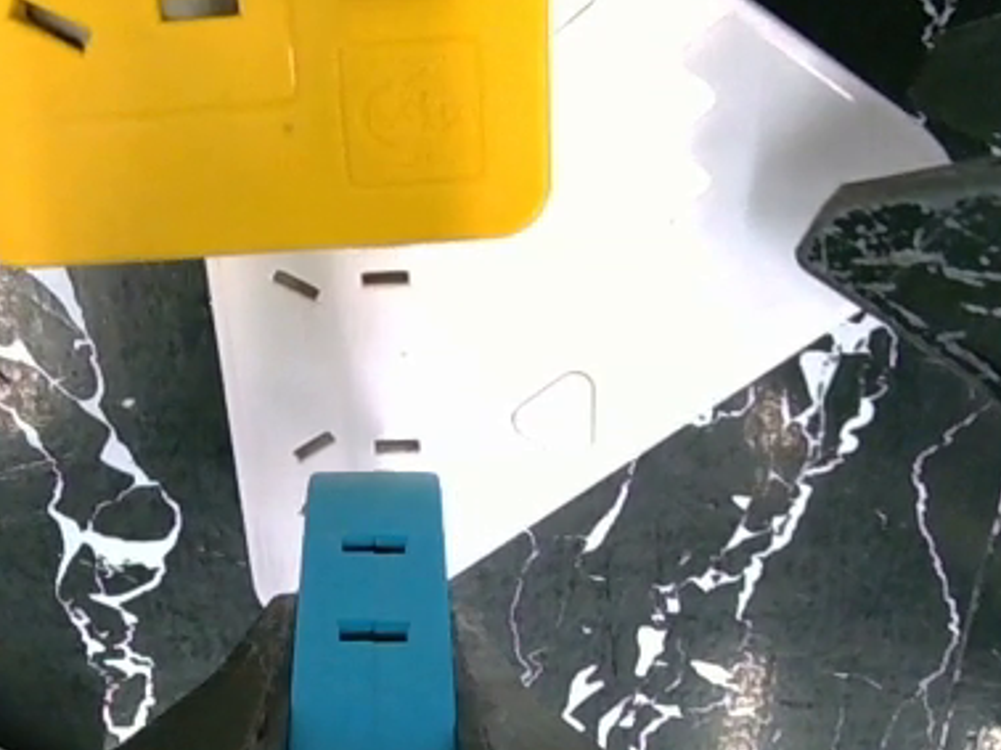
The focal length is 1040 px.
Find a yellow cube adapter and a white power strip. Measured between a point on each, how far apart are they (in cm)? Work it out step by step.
Yellow cube adapter: at (210, 46), depth ≈ 9.5 cm
White power strip: at (515, 367), depth ≈ 16.9 cm
Offset in the image plane ≈ 4.2 cm
Depth offset = 16.9 - 9.5 = 7.4 cm
Total distance = √(offset in the image plane² + depth offset²) = √(4.2² + 7.4²) = 8.5 cm
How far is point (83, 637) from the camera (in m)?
0.224
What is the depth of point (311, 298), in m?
0.164
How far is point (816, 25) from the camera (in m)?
0.190
